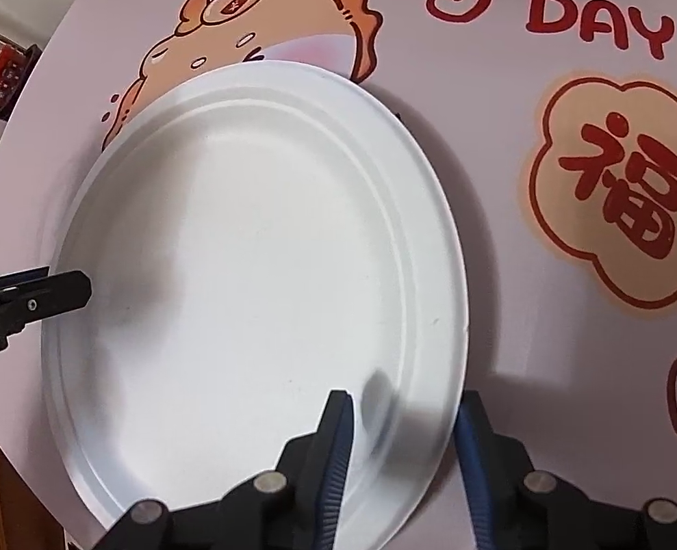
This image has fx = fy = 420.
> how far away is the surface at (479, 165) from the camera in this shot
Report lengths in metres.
0.141
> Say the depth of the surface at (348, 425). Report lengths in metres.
0.114
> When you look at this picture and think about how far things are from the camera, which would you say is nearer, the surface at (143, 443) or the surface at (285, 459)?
surface at (285, 459)
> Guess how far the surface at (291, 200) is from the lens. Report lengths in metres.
0.161
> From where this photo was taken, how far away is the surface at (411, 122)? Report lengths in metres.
0.154
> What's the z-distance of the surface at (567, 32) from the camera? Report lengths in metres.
0.137
